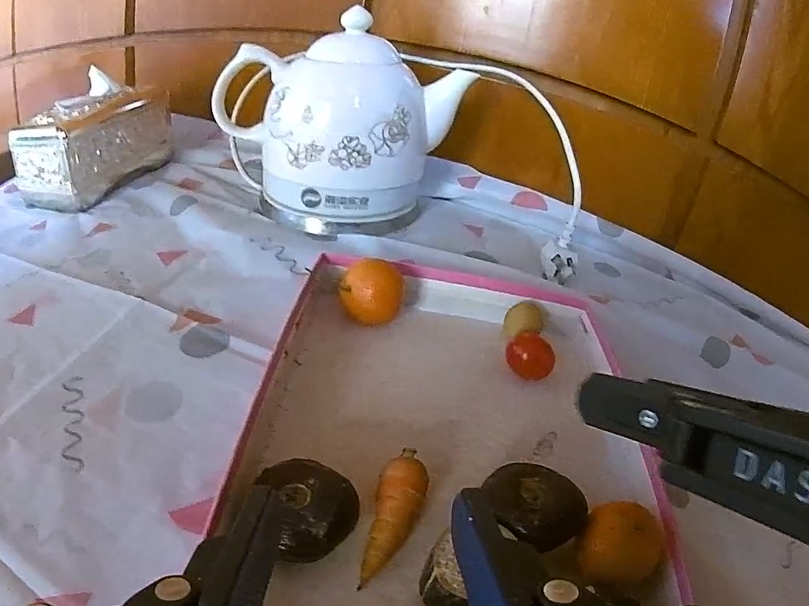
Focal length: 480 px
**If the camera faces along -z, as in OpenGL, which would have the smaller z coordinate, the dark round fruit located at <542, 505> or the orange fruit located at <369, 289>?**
the orange fruit

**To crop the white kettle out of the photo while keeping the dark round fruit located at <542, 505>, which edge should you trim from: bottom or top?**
top

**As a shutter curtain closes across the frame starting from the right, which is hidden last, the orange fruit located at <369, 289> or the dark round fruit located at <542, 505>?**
the orange fruit

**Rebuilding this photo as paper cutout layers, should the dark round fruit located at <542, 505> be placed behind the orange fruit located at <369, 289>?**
no

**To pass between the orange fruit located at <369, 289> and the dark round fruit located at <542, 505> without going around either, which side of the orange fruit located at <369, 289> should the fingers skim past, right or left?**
right

